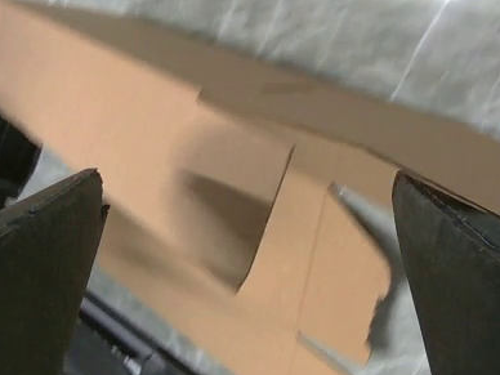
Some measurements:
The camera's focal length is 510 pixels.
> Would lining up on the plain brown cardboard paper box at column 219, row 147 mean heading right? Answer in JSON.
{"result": false}
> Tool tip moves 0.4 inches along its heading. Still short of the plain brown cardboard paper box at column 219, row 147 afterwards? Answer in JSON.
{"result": true}
